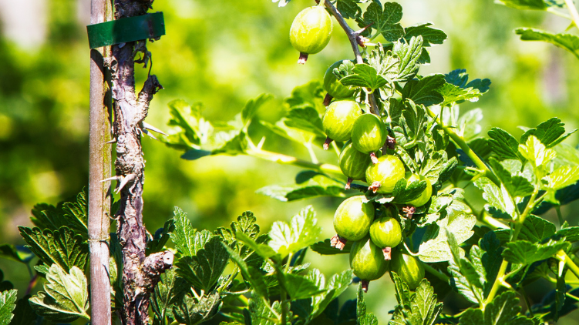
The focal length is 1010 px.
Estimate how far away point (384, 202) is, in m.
0.409
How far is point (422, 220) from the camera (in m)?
0.422
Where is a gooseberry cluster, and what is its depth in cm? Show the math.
Pixel: (379, 186)
Edge pixels: (339, 61), (410, 288)
Size in pixels = √((410 - 339)² + (288 - 61)²) = 238 px
Actual size ≈ 9.7 cm
Depth = focal length · actual size / size in pixels = 1010 · 9.7 / 238 = 41.2 cm
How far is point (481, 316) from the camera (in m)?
0.399
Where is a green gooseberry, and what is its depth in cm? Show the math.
Pixel: (311, 31)
Edge pixels: (298, 63), (321, 5)
Size in pixels = √((321 - 298)² + (63 - 5)²) = 62 px
Actual size ≈ 2.5 cm
Depth = focal length · actual size / size in pixels = 1010 · 2.5 / 62 = 40.7 cm
